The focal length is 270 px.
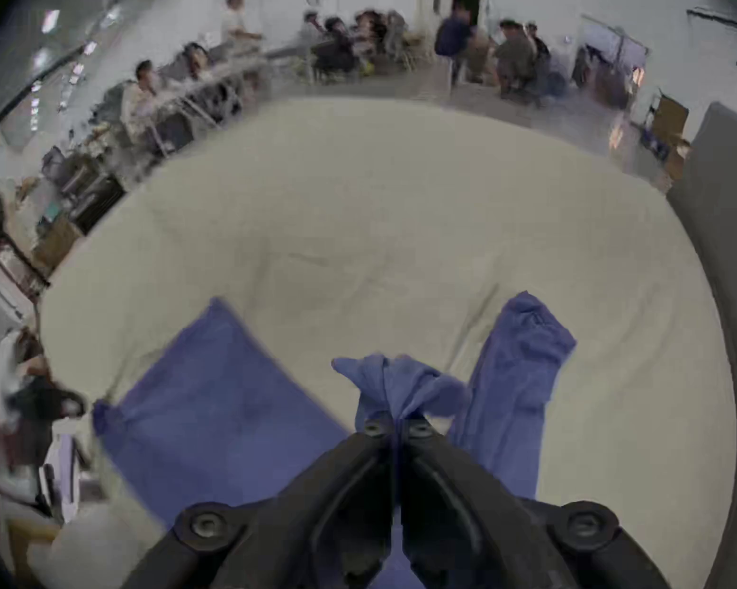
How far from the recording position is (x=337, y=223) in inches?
18.61

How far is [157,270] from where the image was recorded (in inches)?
17.72

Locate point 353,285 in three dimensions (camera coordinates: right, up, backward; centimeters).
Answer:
(-2.2, 1.2, -39.0)

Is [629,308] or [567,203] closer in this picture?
[629,308]

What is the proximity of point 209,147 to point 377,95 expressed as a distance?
2.641 m

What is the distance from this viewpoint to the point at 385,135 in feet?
2.281

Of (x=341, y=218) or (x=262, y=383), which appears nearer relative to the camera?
(x=262, y=383)

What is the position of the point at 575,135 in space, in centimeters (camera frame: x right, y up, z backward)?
(237.2, 191.2, -215.0)

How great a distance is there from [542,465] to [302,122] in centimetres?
109.6

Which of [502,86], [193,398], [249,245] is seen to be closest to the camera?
[193,398]

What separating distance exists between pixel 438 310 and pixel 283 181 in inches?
18.27

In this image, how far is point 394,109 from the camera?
850mm

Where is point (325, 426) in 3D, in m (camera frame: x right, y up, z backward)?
(-0.051, -0.149, -0.281)

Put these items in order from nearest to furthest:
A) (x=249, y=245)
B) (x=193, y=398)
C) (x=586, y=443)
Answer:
(x=586, y=443) < (x=193, y=398) < (x=249, y=245)

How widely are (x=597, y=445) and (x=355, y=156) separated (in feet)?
2.455

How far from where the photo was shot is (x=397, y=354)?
0.326 meters

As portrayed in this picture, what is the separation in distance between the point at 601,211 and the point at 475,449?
2.082ft

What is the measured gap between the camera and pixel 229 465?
25.4cm

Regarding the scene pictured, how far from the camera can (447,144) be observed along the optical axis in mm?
649

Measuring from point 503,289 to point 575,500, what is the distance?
31.2 cm

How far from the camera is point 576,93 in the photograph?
321.0cm

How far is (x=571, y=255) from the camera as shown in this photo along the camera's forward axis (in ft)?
1.302
